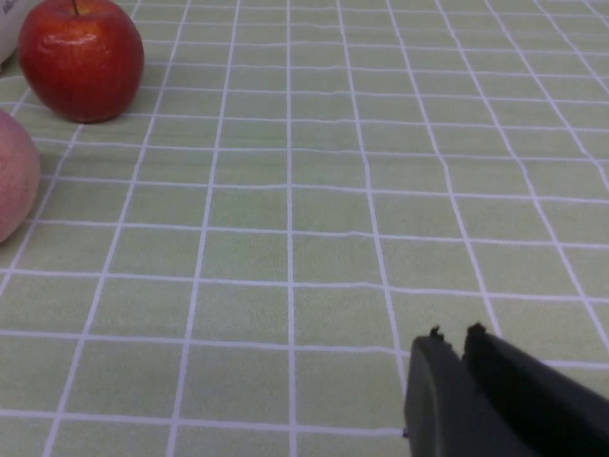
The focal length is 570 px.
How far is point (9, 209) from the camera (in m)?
0.284
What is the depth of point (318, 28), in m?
0.513
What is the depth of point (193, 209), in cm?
33.3
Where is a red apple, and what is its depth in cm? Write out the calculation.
Location: (80, 48)
Edge pixels: (19, 61), (143, 61)
Apparent size = 143 − 19 = 124 px
Physical size ≈ 7.8 cm
Distance = focal length × physical size ÷ apparent size = 570 × 7.8 ÷ 124 = 35.9 cm
